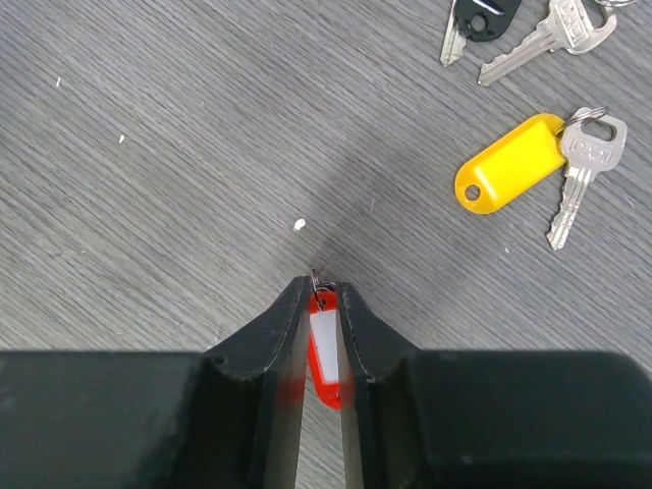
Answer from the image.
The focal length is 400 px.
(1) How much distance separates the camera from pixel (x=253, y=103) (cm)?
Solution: 15.6
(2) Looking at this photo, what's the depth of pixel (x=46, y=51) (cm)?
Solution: 15.9
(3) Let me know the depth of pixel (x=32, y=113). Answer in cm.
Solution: 16.1
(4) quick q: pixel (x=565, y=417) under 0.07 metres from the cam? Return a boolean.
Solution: true
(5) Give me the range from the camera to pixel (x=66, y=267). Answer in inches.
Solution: 6.5
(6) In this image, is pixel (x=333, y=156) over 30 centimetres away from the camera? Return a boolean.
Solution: false
